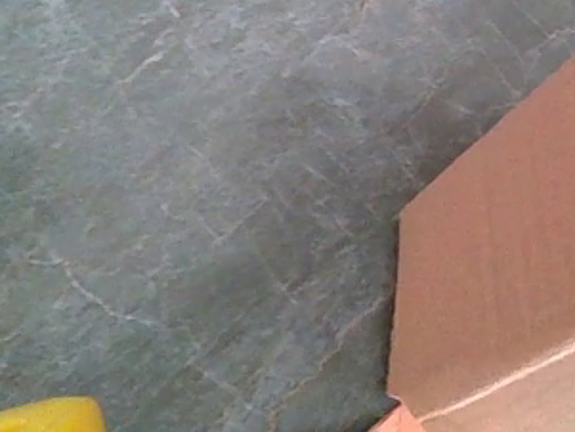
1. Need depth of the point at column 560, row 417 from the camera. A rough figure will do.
113 mm.
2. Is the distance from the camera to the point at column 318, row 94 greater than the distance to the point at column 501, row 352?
Yes.
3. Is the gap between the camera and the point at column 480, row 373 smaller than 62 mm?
No.
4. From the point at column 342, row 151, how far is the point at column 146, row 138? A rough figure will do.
40 mm.
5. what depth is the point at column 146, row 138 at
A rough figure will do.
142 mm.
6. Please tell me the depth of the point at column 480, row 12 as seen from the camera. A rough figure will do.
169 mm.
